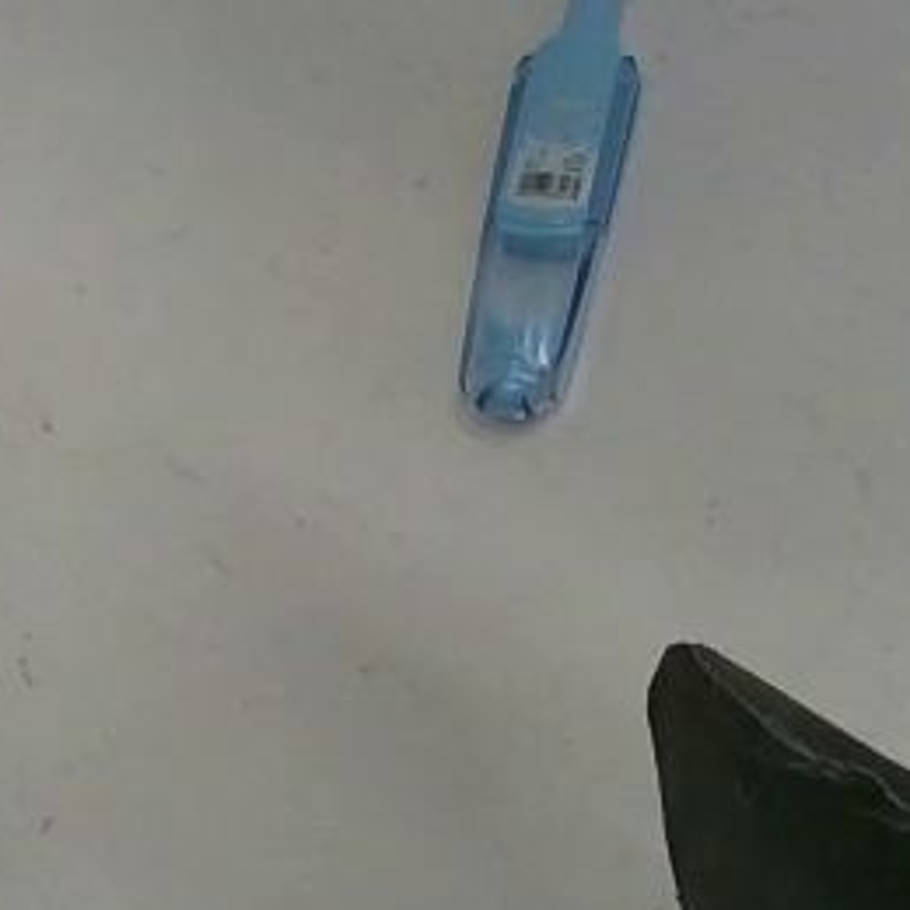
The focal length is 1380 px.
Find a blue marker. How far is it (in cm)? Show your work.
Location: (575, 92)
Endpoints: (494, 165), (613, 192)
Apparent span = √((613 - 494)² + (192 - 165)²) = 122 px
True span ≈ 2.5 cm
Distance = focal length · true span / apparent span = 1380 · 2.5 / 122 = 28.3 cm
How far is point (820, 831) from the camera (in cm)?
10.2
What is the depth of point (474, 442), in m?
0.279
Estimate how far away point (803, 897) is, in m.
0.105
